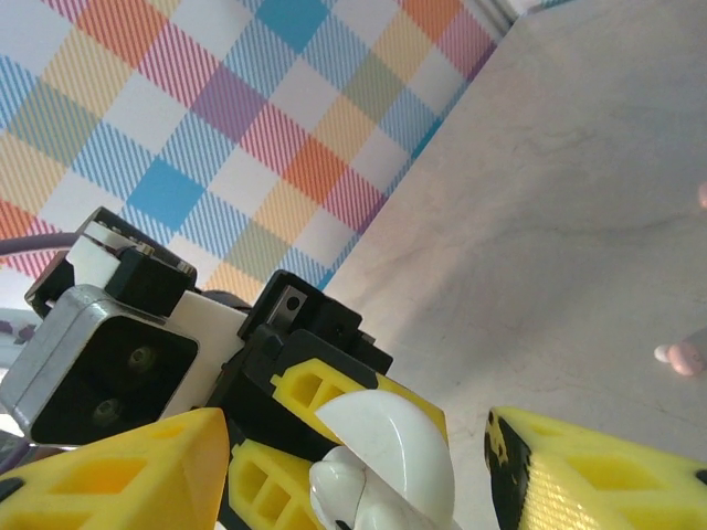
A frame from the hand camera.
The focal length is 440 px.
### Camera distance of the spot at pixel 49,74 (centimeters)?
59.8 cm

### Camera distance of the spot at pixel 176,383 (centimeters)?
14.5 cm

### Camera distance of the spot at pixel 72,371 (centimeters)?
11.6 cm

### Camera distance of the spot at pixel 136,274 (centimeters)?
13.6 cm

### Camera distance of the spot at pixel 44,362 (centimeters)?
11.9 cm

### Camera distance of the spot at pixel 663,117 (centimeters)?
39.6 cm

